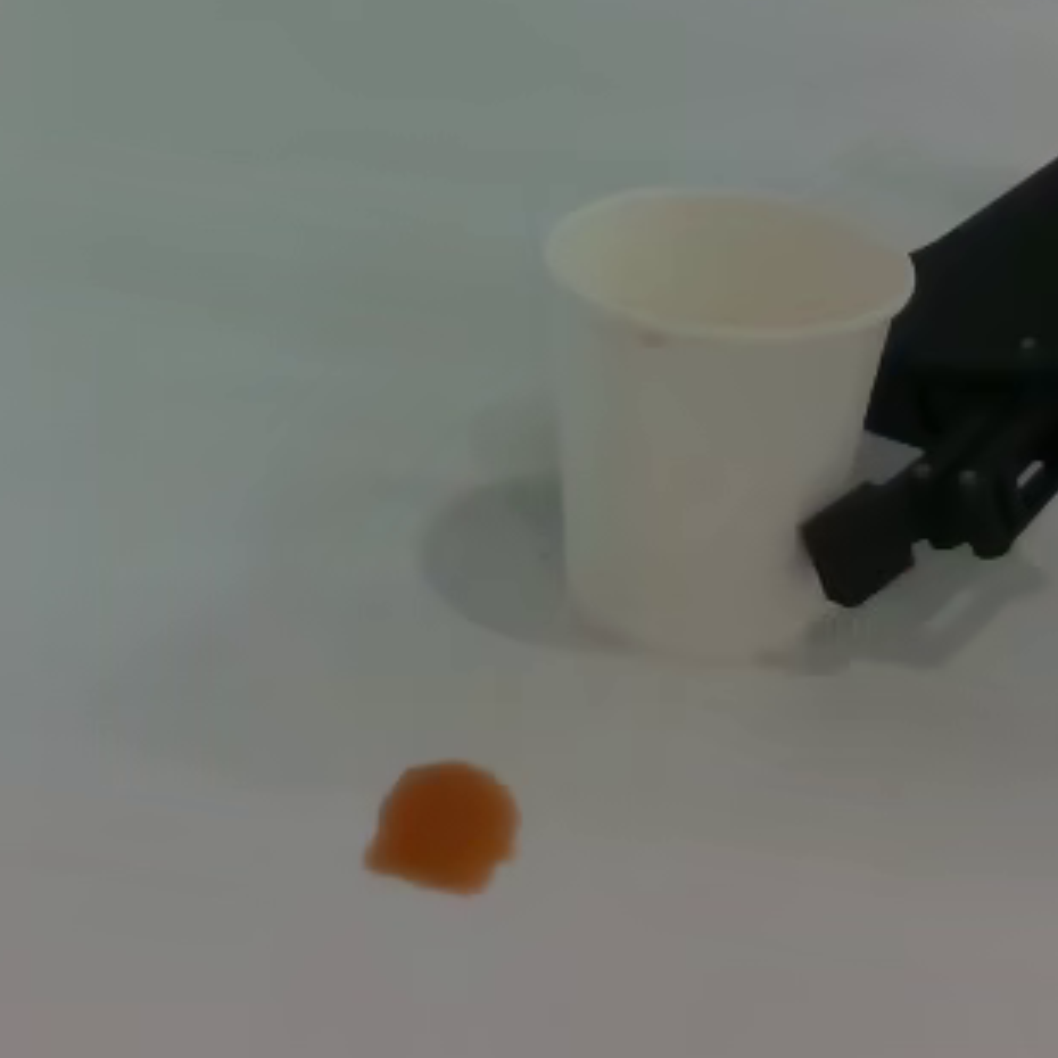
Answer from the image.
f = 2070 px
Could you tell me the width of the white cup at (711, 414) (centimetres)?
6.1 cm.
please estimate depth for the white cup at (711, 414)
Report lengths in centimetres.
38.5 cm.
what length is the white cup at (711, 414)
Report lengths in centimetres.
9.6 cm.
